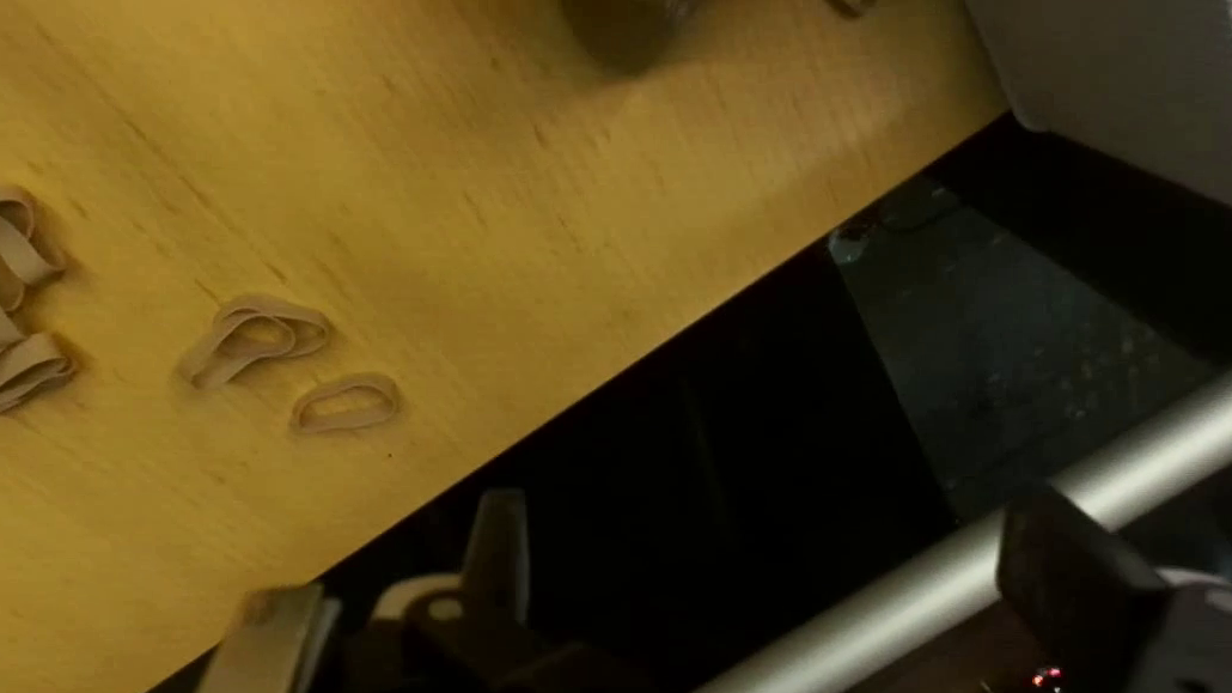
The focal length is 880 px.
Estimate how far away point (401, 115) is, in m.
0.386
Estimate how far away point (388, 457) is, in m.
0.487
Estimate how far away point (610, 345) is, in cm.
47.8
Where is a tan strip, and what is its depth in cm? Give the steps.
Pixel: (369, 384)
Edge pixels: (294, 408), (398, 396)
Size in pixels = √((398 - 294)² + (408 - 396)²) = 105 px
Physical size ≈ 5.3 cm
Distance = focal length × physical size / size in pixels = 880 × 5.3 / 105 = 44.4 cm
